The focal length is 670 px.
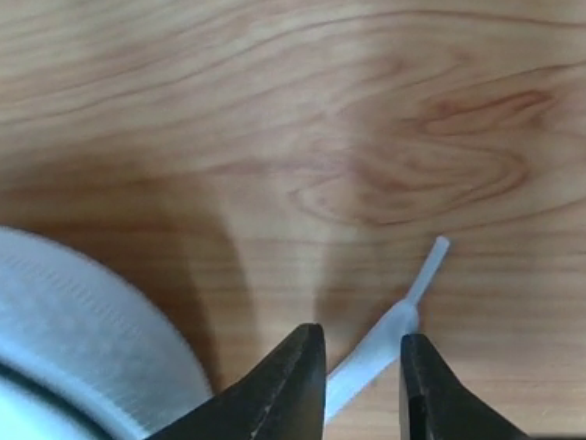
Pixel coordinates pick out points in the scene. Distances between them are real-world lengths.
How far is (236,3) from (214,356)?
0.287ft

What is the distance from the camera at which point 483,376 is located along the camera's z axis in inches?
5.78

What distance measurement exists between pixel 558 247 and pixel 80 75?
0.319 ft

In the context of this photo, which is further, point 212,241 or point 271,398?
point 212,241

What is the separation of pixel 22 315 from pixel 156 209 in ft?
0.12

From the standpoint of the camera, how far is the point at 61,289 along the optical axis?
126mm

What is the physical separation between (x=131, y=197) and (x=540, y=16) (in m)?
0.09

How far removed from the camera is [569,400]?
14.3 centimetres

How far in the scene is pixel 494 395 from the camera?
0.15m

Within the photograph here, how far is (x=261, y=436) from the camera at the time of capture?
0.287ft

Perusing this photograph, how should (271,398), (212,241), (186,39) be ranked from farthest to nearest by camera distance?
(212,241), (186,39), (271,398)

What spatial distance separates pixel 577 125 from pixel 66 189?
10.6 cm

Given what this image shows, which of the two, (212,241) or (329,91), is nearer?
(329,91)

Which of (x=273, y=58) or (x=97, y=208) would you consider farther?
(x=97, y=208)

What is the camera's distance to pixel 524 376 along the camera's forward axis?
14.3 cm

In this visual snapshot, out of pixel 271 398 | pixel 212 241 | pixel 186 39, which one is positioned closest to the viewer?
pixel 271 398

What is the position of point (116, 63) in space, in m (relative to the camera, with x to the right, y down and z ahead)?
(-0.032, -0.029, 0.131)

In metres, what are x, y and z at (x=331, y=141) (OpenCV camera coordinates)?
(0.007, -0.015, 0.126)

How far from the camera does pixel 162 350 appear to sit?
0.446 feet

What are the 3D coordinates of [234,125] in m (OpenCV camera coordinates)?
(-0.011, -0.018, 0.131)

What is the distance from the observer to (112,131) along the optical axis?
140 mm

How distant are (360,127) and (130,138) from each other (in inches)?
1.87

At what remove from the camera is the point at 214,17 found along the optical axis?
0.12 meters
